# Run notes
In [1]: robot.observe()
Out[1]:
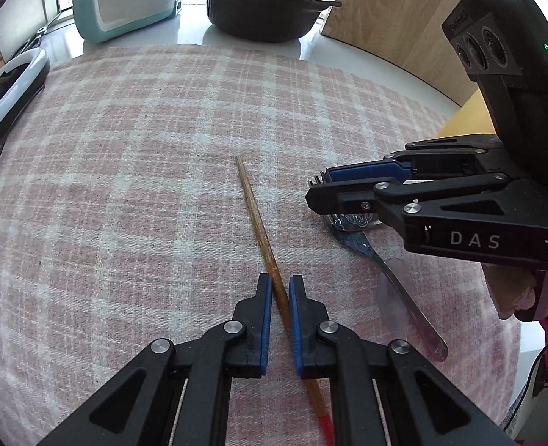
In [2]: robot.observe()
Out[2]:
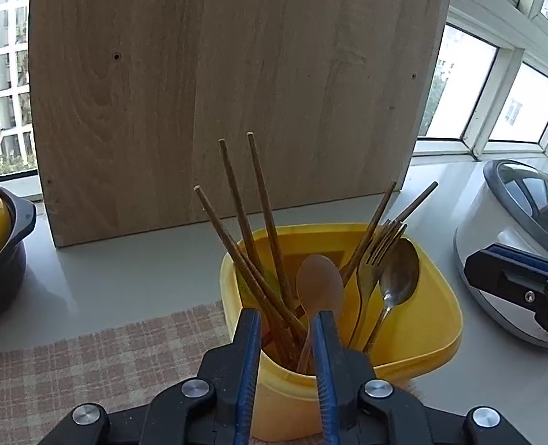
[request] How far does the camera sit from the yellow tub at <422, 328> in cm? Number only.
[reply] 22.5
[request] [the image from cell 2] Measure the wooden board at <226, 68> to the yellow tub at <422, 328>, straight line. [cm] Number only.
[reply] 31.0
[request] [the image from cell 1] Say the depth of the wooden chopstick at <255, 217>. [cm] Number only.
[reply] 14.0
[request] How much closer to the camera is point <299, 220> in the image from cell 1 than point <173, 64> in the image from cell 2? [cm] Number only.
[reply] 17.5
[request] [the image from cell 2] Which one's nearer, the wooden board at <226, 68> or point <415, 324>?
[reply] point <415, 324>
